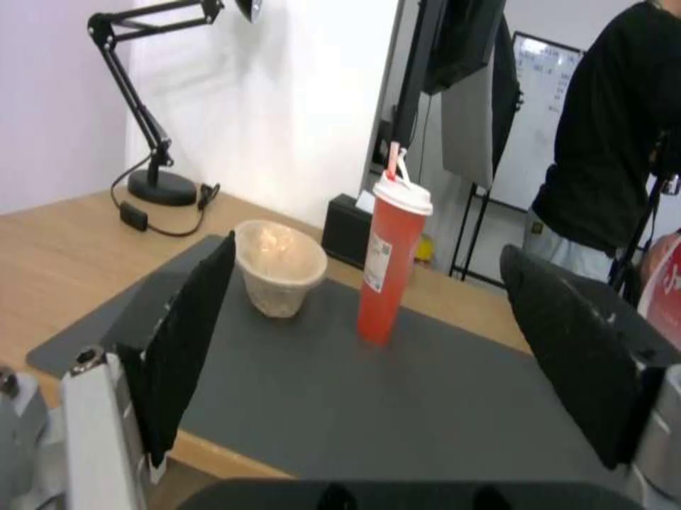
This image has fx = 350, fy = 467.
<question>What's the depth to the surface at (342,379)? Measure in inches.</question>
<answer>About 17.4 inches</answer>
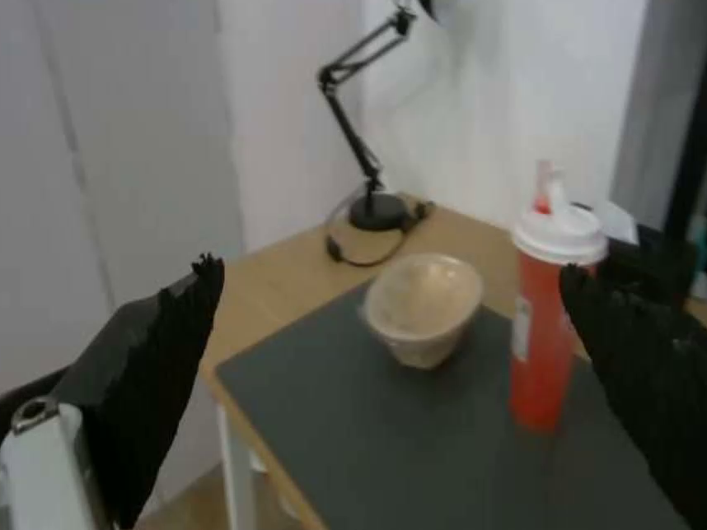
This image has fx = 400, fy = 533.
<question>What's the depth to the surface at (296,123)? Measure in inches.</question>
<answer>About 48.4 inches</answer>
